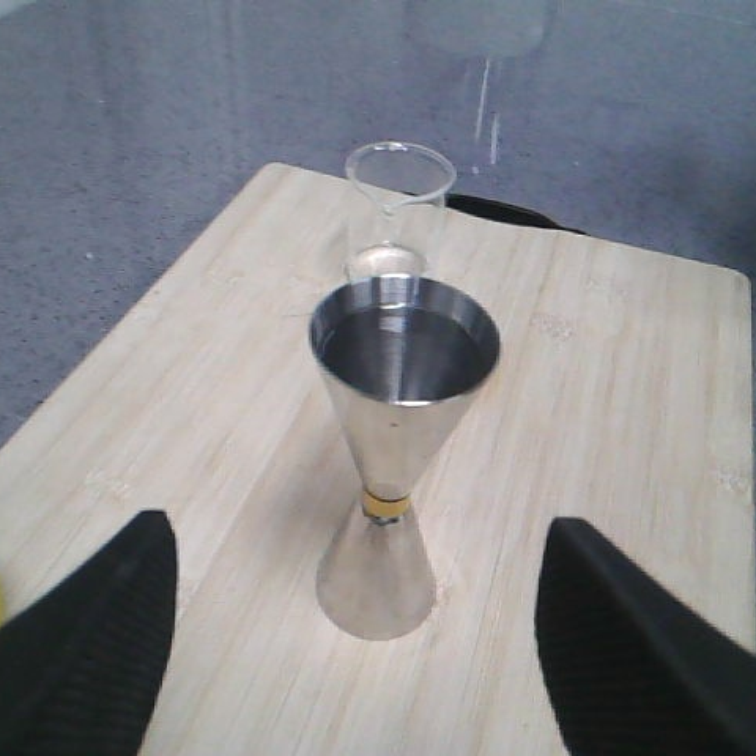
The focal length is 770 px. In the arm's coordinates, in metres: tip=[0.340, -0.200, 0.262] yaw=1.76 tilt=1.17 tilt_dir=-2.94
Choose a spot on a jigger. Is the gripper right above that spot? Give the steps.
Jigger: at (396, 457)
Where the gripper would land: below the image
Error right in the image ≈ 0.009 m
Error up in the image ≈ 0.059 m
Image right, in the arm's axes = (cos(yaw), sin(yaw)) = (cos(1.76), sin(1.76)) = (-0.188, 0.982)
Image up, in the arm's axes = (-sin(yaw), cos(yaw)) = (-0.982, -0.188)
Move = error right * image right + error up * image up = 0.009 * (-0.188, 0.982) + 0.059 * (-0.982, -0.188) = (-0.060, -0.002) m
Target = tip + move = (0.340, -0.200) + (-0.060, -0.002) = (0.280, -0.202) m
Distance to move = sqrt((-0.060)^2 + (-0.002)^2) = 0.060 m
Lined up (within 0.02 m)? 0.060 >= 0.02, so no
